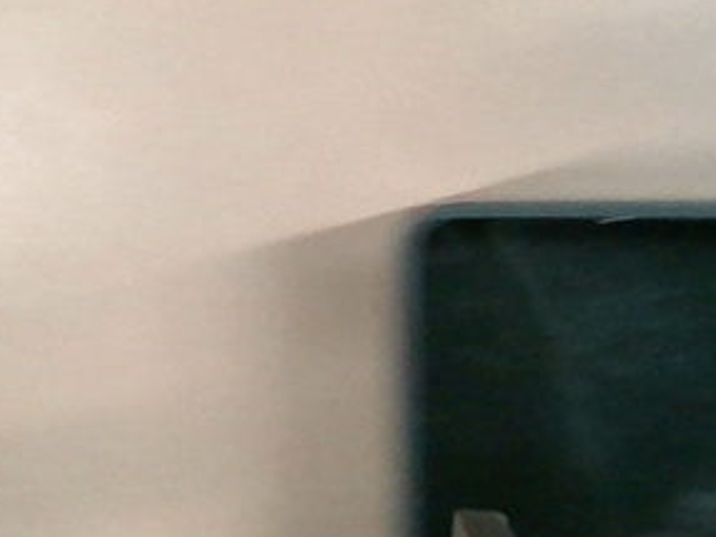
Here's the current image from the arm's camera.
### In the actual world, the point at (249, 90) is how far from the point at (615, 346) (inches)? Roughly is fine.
6 in

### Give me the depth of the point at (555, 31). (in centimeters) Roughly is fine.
35 cm

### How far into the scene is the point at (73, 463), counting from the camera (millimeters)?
374 mm

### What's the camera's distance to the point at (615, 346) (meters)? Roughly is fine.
0.36 m

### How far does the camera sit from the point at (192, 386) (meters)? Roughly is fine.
0.37 m

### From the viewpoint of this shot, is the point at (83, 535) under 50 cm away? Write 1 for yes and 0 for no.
1

